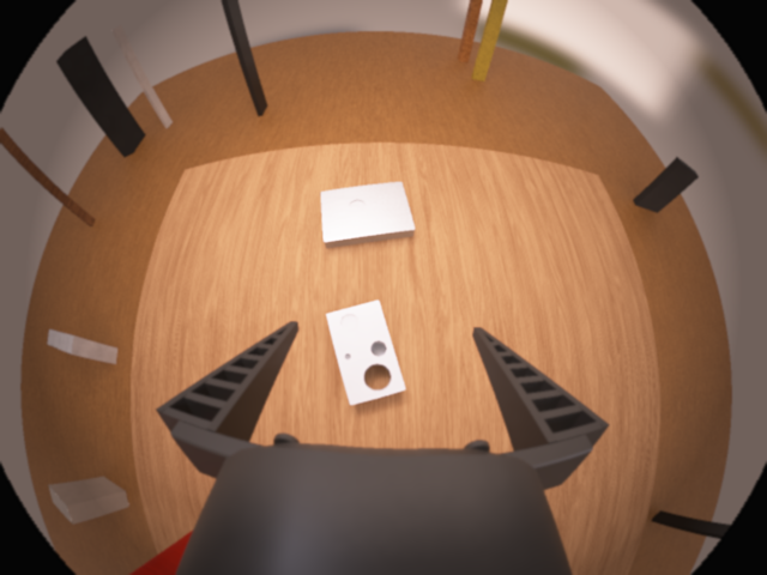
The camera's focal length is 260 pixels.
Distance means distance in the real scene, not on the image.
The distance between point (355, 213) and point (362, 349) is 8in.
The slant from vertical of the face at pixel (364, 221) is 90 deg.
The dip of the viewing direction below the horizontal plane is 70 deg.
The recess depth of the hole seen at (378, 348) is 1in.
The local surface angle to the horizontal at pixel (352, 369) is 0 deg.
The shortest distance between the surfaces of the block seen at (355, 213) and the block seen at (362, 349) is 4in.
